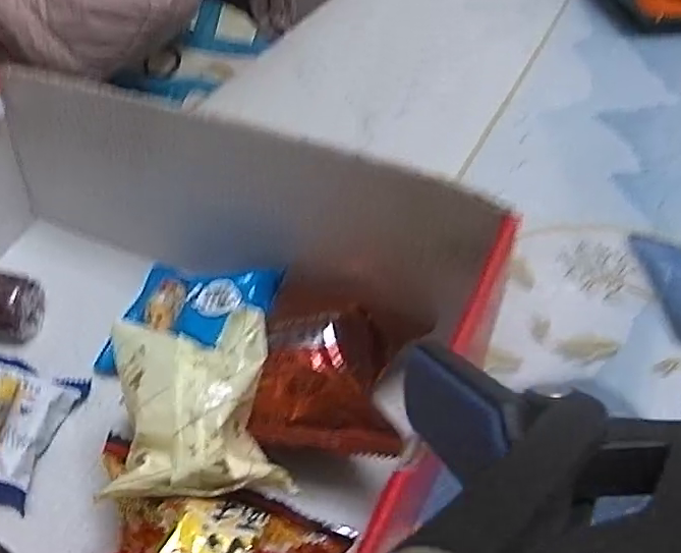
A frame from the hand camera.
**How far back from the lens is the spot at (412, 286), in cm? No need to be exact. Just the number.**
34

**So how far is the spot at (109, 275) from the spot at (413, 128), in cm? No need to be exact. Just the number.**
22

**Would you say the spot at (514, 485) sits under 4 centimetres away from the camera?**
no

